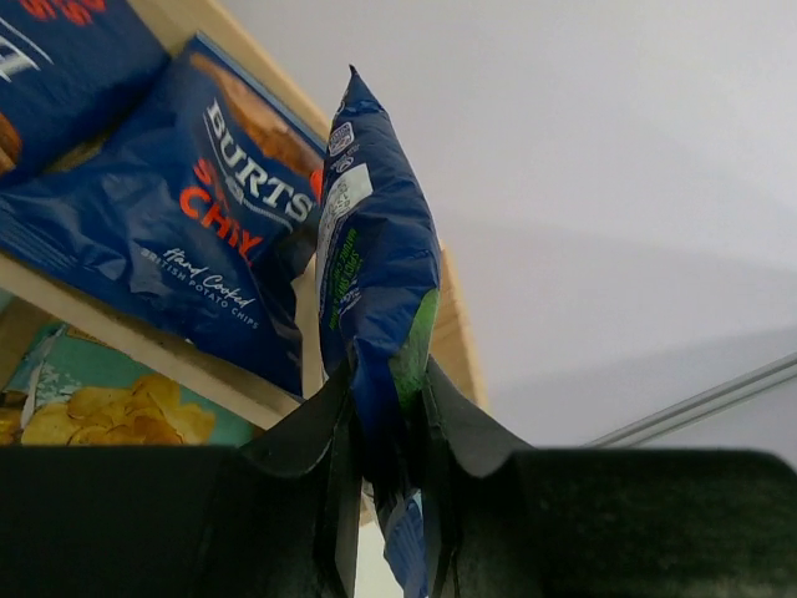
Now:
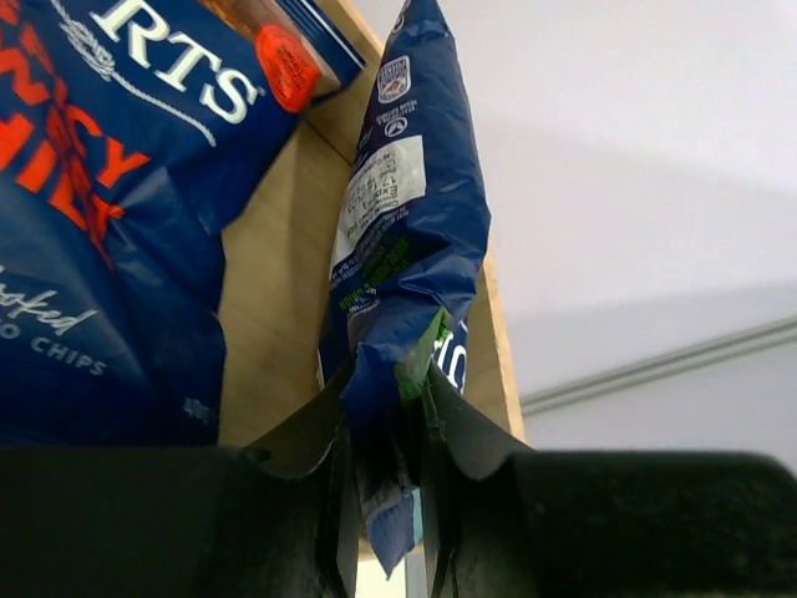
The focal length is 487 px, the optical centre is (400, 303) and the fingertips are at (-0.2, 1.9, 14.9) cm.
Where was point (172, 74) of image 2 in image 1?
[270, 198]
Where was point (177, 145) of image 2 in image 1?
[274, 233]
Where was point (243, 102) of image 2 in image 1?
[306, 210]
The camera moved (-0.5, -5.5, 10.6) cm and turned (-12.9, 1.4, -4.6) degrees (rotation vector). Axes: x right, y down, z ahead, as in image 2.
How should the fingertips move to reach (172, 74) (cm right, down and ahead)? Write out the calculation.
In image 1: (270, 198)
Lens distortion: small
Without the rotation = (270, 198) rotated by (12.9, -1.4, 4.6) degrees = (260, 62)
Shift in x = 260 − 172 = 88 px
Pixels from centre = 260 − 400 = -140 px
Depth = (focal length × move right − pixels from centre × move ahead) / shift = (487 × (-0.5) − (-140) × 10.6) / 88 = (-243.5 − (-1484)) / 88 = 1240.5 / 88 = 14.1 cm
Right of the camera = (x − centre x) × depth / focal length = (172 − 400) × 14.1 / 487 = -6.6 cm
Down from the camera = (y − centre y) × depth / focal length = (74 − 303) × 14.1 / 487 = -6.6 cm
Offset = (right, down, depth) − fingertips = (-6.6, -6.6, 14.1) − (-0.2, 1.9, 14.9) = (-6.4, -8.5, -0.8) cm
Between the fingers? no
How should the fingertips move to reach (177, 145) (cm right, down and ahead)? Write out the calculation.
In image 1: (274, 233)
Lens distortion: small
Without the rotation = (274, 233) rotated by (12.9, -1.4, 4.6) degrees = (264, 103)
Shift in x = 264 − 177 = 87 px
Pixels from centre = 264 − 400 = -136 px
Depth = (focal length × move right − pixels from centre × move ahead) / shift = (487 × (-0.5) − (-136) × 10.6) / 87 = (-243.5 − (-1441.6)) / 87 = 1198.1 / 87 = 13.8 cm
Right of the camera = (x − centre x) × depth / focal length = (177 − 400) × 13.8 / 487 = -6.3 cm
Down from the camera = (y − centre y) × depth / focal length = (145 − 303) × 13.8 / 487 = -4.5 cm
Offset = (right, down, depth) − fingertips = (-6.3, -4.5, 13.8) − (-0.2, 1.9, 14.9) = (-6.1, -6.4, -1.1) cm
Between the fingers? no
